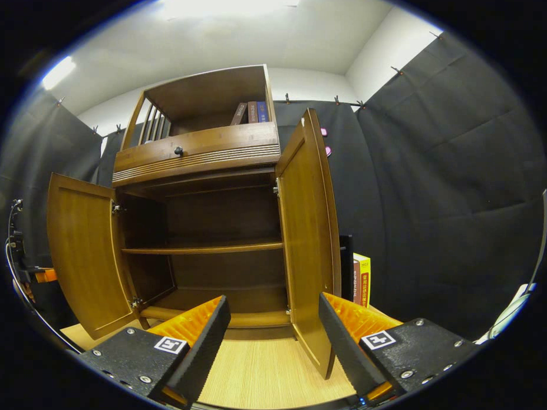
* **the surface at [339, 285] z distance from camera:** 202 mm
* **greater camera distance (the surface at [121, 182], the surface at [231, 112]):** the surface at [231, 112]
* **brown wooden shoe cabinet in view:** true
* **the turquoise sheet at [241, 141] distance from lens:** not in this picture
